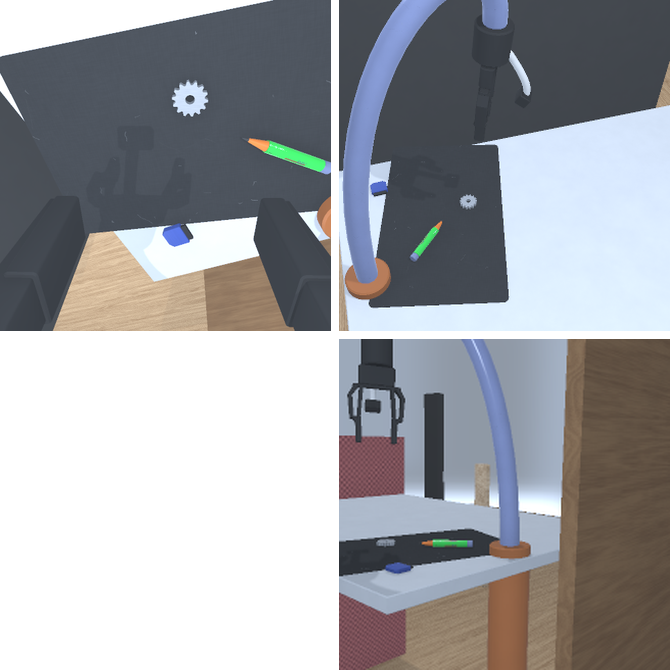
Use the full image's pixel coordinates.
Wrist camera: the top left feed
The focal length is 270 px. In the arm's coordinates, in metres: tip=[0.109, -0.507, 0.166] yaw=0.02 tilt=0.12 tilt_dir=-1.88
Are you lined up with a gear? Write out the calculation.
Gear: pixel (192, 91)
Going straight down, the gripper lands at: (178, 67)
Offset right in the image ≈ 0.015 m
Offset up in the image ≈ -0.025 m
Image right, in the arm's axes = (cos(yaw), sin(yaw)) = (cos(0.02), sin(0.02)) = (1.000, 0.020)
Image up, in the arm's axes = (-sin(yaw), cos(yaw)) = (-0.020, 1.000)
Move = offset right * image right + offset up * image up = 0.015 * (1.000, 0.020) + (-0.025) * (-0.020, 1.000) = (0.015, -0.025) m
Goal = tip + move = (0.109, -0.507) + (0.015, -0.025) = (0.124, -0.532) m
Distance to move = sqrt(0.015^2 + (-0.025)^2) = 0.029 m
Lined up (within 0.02 m)? 0.029 >= 0.02, so no
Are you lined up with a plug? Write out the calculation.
Plug: pixel (177, 234)
Going straight down, the gripper lands at: (178, 67)
Offset right in the image ≈ 0.004 m
Offset up in the image ≈ -0.251 m
Image right, in the arm's axes = (cos(yaw), sin(yaw)) = (cos(0.02), sin(0.02)) = (1.000, 0.020)
Image up, in the arm's axes = (-sin(yaw), cos(yaw)) = (-0.020, 1.000)
Move = offset right * image right + offset up * image up = 0.004 * (1.000, 0.020) + (-0.251) * (-0.020, 1.000) = (0.009, -0.251) m
Goal = tip + move = (0.109, -0.507) + (0.009, -0.251) = (0.118, -0.758) m
Distance to move = sqrt(0.009^2 + (-0.251)^2) = 0.251 m
Lined up (within 0.02 m)? 0.251 >= 0.02, so no
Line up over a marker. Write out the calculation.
Marker: pixel (292, 155)
Going straight down, the gripper lands at: (178, 67)
Offset right in the image ≈ 0.140 m
Offset up in the image ≈ -0.099 m
Image right, in the arm's axes = (cos(yaw), sin(yaw)) = (cos(0.02), sin(0.02)) = (1.000, 0.020)
Image up, in the arm's axes = (-sin(yaw), cos(yaw)) = (-0.020, 1.000)
Move = offset right * image right + offset up * image up = 0.140 * (1.000, 0.020) + (-0.099) * (-0.020, 1.000) = (0.142, -0.096) m
Goal = tip + move = (0.109, -0.507) + (0.142, -0.096) = (0.251, -0.603) m
Distance to move = sqrt(0.142^2 + (-0.096)^2) = 0.171 m
Already lined up (within 0.02 m)? 0.171 >= 0.02, so no
